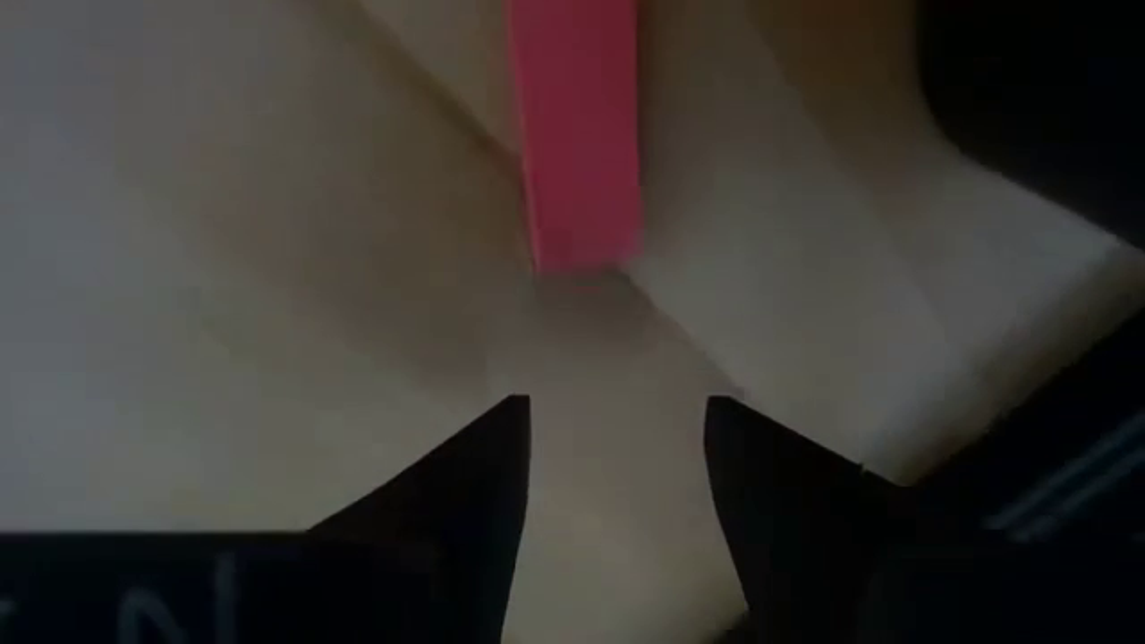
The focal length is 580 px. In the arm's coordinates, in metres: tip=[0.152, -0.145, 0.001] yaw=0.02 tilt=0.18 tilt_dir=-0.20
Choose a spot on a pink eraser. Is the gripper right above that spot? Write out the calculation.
Pink eraser: pixel (575, 34)
Spot straight below the gripper: (607, 382)
Offset right in the image ≈ -0.009 m
Offset up in the image ≈ 0.067 m
Image right, in the arm's axes = (cos(yaw), sin(yaw)) = (cos(0.02), sin(0.02)) = (1.000, 0.020)
Image up, in the arm's axes = (-sin(yaw), cos(yaw)) = (-0.020, 1.000)
Move = offset right · image right + offset up · image up = -0.009 · (1.000, 0.020) + 0.067 · (-0.020, 1.000) = (-0.010, 0.067) m
Goal = tip + move = (0.152, -0.145) + (-0.010, 0.067) = (0.142, -0.078) m
Length of the move = √((-0.010)² + 0.067²) = 0.068 m
Lined up (within 0.02 m)? 0.068 ≥ 0.02, so no
